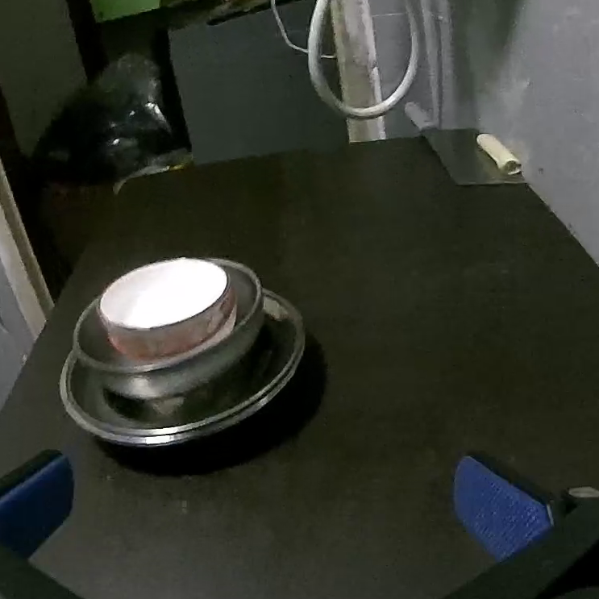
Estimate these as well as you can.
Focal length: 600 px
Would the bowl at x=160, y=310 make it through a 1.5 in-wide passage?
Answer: no
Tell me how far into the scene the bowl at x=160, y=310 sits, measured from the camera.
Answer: approximately 13.8 in
